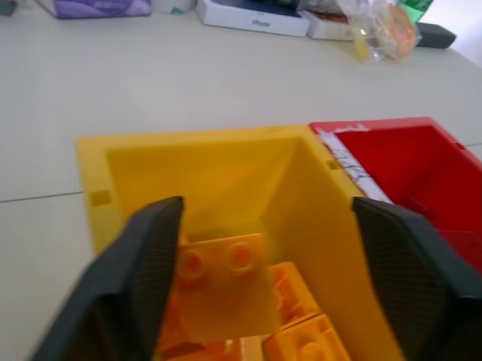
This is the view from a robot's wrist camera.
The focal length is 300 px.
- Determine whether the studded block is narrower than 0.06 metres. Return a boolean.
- true
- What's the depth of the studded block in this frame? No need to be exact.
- roughly 0.11 metres
